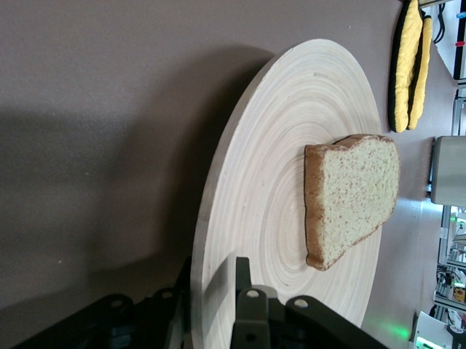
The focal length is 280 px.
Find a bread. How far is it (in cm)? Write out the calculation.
Pixel: (352, 177)
Edges: (352, 135), (352, 245)
Size in pixels = 245 − 135 = 110 px
True size ≈ 11.1 cm
Distance = focal length × true size ÷ size in pixels = 280 × 11.1 ÷ 110 = 28.3 cm
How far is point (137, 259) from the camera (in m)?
0.152
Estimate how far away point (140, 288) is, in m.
0.154
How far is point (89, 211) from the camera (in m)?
0.131
